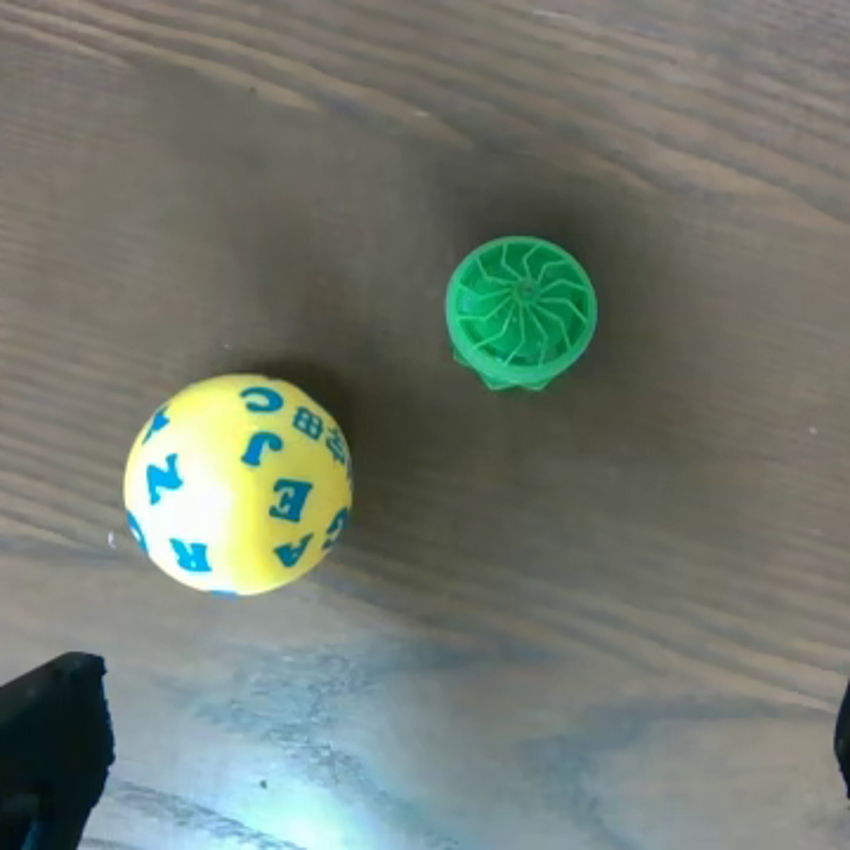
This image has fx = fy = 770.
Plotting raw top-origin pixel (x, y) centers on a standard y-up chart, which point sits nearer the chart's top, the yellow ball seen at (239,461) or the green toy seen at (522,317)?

The yellow ball.

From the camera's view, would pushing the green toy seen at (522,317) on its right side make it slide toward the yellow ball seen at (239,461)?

Yes.

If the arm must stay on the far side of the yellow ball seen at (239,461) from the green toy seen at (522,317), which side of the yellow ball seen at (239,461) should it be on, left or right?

Left.

